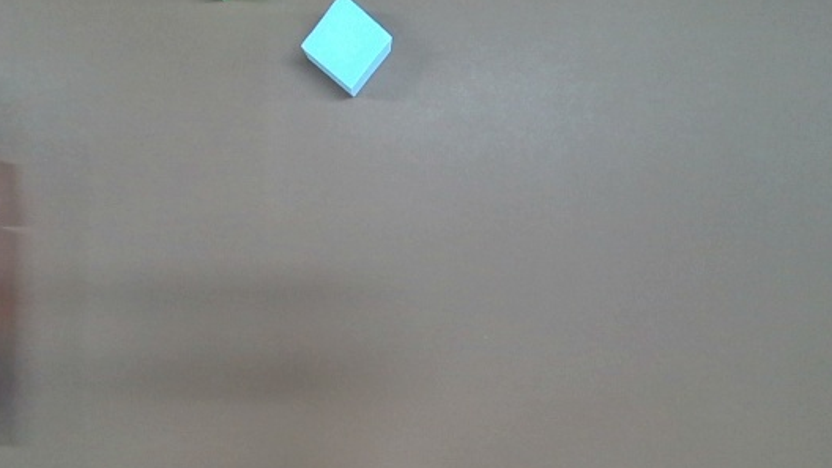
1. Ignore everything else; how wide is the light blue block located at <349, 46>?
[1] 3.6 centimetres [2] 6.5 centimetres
2
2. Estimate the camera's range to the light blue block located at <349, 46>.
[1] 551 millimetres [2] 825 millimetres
1
